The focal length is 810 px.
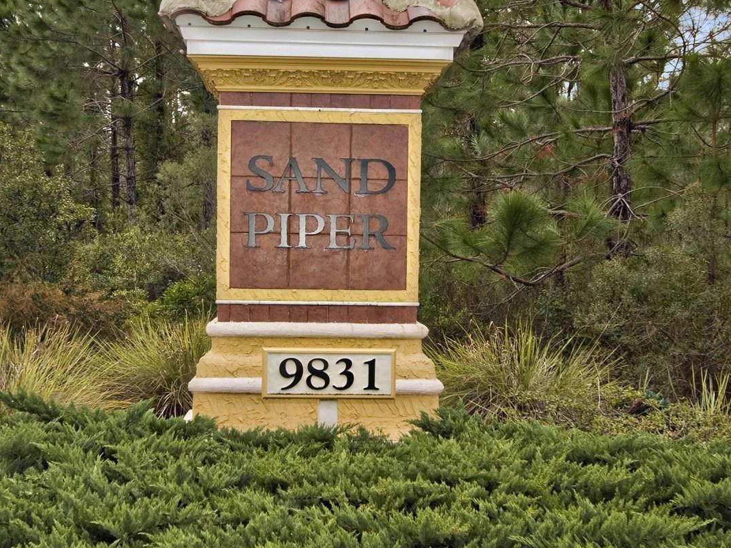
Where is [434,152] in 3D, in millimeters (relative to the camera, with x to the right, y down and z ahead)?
(782, -1379, 9197)

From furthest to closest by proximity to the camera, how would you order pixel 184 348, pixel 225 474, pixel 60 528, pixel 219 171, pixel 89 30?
pixel 89 30 → pixel 184 348 → pixel 219 171 → pixel 225 474 → pixel 60 528

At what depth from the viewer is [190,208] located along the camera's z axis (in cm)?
1708

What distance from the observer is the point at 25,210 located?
338 inches

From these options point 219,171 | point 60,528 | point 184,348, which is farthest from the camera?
point 184,348

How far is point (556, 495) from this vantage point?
9.99 ft

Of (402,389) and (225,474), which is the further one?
(402,389)

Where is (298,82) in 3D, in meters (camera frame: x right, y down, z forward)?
(-0.39, -1.11, 4.61)

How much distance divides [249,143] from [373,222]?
2.84 feet

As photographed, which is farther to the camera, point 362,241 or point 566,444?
point 362,241

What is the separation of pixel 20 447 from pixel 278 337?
5.56 feet

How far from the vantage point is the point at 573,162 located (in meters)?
9.75

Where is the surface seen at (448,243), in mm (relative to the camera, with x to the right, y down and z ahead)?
(732, -275, 7241)

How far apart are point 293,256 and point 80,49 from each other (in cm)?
1494

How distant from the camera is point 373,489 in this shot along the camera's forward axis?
2.98m

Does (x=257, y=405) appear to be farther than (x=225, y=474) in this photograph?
Yes

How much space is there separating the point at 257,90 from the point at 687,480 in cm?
297

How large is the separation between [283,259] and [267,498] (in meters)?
2.02

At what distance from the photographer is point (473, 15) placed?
4.54 meters

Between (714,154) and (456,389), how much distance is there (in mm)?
3641

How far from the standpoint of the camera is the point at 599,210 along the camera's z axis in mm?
7610

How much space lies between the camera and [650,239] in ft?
36.3

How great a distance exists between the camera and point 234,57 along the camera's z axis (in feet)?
14.8
